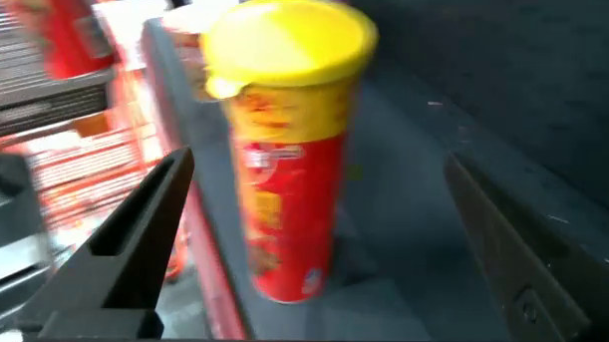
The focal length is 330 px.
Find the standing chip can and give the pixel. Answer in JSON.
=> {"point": [290, 139]}
